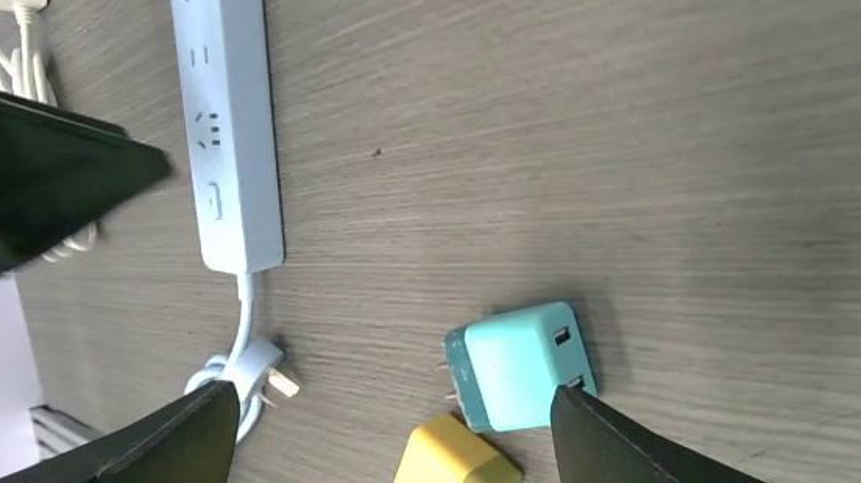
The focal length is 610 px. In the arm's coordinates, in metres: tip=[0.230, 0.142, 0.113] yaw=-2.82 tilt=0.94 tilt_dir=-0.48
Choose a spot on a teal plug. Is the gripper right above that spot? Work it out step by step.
Teal plug: at (510, 360)
Where the gripper would land: (557, 332)
Gap right in the image ≈ -0.013 m
Gap up in the image ≈ -0.011 m
Image right, in the arm's axes = (cos(yaw), sin(yaw)) = (cos(-2.82), sin(-2.82)) = (-0.949, -0.316)
Image up, in the arm's axes = (-sin(yaw), cos(yaw)) = (0.316, -0.949)
Move = gap right * image right + gap up * image up = -0.013 * (-0.949, -0.316) + (-0.011) * (0.316, -0.949) = (0.009, 0.015) m
New position = tip + move = (0.230, 0.142) + (0.009, 0.015) = (0.239, 0.157) m
Length of the move = sqrt(0.009^2 + 0.015^2) = 0.017 m
Lined up (within 0.02 m)? 0.017 < 0.02, so yes
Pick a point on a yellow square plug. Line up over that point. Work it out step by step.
Yellow square plug: at (454, 479)
Where the gripper would land: (557, 332)
Gap right in the image ≈ -0.038 m
Gap up in the image ≈ -0.067 m
Image right, in the arm's axes = (cos(yaw), sin(yaw)) = (cos(-2.82), sin(-2.82)) = (-0.949, -0.316)
Image up, in the arm's axes = (-sin(yaw), cos(yaw)) = (0.316, -0.949)
Move = gap right * image right + gap up * image up = -0.038 * (-0.949, -0.316) + (-0.067) * (0.316, -0.949) = (0.015, 0.076) m
New position = tip + move = (0.230, 0.142) + (0.015, 0.076) = (0.245, 0.218) m
Length of the move = sqrt(0.015^2 + 0.076^2) = 0.077 m
Lined up already (within 0.02 m)? 0.077 >= 0.02, so no
